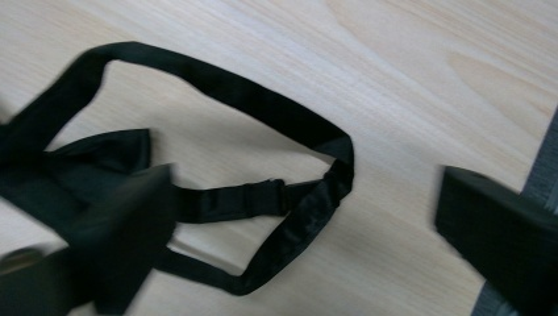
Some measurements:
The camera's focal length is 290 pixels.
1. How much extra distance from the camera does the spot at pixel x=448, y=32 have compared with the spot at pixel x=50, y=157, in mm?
22 millimetres.
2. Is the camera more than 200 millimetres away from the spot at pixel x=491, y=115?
Nope.
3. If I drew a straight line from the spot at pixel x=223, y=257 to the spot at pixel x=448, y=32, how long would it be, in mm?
150 millimetres.
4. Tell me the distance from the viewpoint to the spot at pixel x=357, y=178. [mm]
131 millimetres.
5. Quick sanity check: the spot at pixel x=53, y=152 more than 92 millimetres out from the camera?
Yep.
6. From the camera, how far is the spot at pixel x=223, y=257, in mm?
123 millimetres.
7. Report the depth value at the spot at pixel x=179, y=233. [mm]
125 millimetres.
